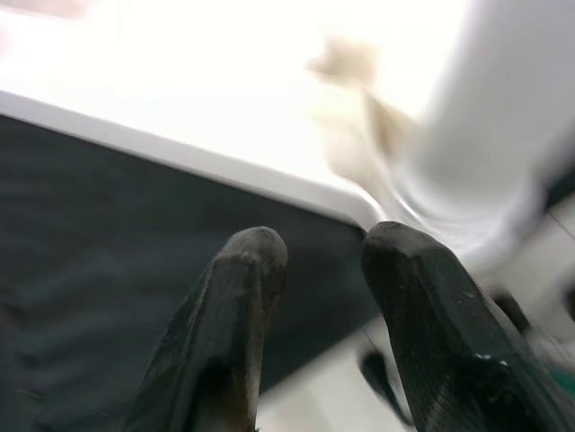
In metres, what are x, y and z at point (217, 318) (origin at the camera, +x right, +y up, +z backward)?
(-0.012, -0.017, -0.061)

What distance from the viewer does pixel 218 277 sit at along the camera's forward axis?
0.068 meters

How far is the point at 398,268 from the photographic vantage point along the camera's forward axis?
3.00 inches

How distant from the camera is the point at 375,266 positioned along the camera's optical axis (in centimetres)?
8.9

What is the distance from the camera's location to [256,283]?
6.9 cm

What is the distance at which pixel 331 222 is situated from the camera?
180 millimetres

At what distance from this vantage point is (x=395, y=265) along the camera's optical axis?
0.078 m

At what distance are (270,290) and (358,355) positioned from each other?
4.02 inches

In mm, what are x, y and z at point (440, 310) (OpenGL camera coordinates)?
(25, -16, -61)

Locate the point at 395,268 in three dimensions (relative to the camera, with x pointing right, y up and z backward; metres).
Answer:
(0.022, -0.011, -0.078)

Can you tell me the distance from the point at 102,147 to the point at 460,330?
0.772ft

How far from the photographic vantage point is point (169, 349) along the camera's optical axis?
60 millimetres

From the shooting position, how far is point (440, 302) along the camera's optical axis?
61 millimetres

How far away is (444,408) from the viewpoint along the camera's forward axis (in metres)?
0.062

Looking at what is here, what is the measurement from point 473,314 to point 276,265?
42 millimetres
